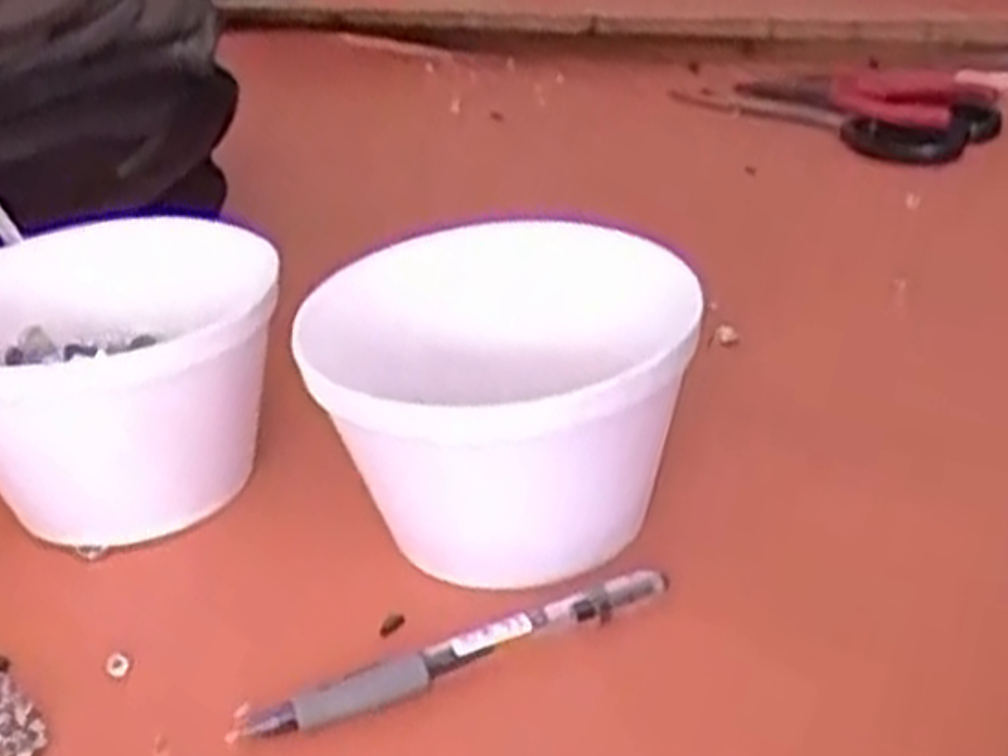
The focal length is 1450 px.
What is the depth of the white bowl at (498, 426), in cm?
47.2
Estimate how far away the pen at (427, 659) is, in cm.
42.8
